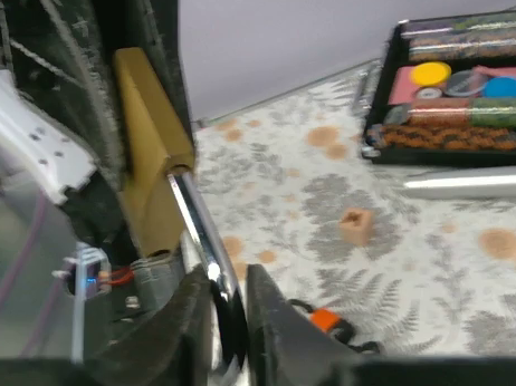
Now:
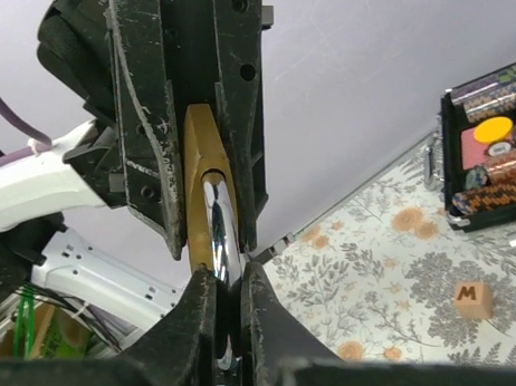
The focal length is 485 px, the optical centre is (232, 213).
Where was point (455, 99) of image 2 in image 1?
[406, 33]
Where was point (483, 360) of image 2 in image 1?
[344, 281]
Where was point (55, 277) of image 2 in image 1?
out of view
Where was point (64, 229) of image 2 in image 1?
out of view
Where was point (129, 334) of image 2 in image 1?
[12, 176]
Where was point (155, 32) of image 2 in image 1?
moved
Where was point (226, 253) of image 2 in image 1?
moved
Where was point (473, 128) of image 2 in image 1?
[412, 67]
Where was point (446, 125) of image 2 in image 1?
[389, 55]
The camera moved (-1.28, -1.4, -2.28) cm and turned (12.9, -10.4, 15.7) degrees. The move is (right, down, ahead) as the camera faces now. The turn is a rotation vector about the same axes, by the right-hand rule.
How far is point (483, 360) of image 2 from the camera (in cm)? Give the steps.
Match in image 1: (344, 281)
Lens distortion: small
Corrected for the turn = (344, 281) rotated by (-12.9, 10.4, -15.7) degrees = (483, 355)
Shift in y = 355 - 360 = -5 px, too small to triangulate
Depth by eye ≈ 48.8 cm
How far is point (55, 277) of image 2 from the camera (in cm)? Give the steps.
Match in image 1: out of view, so can't triangulate
Depth by eye ≈ 53.2 cm
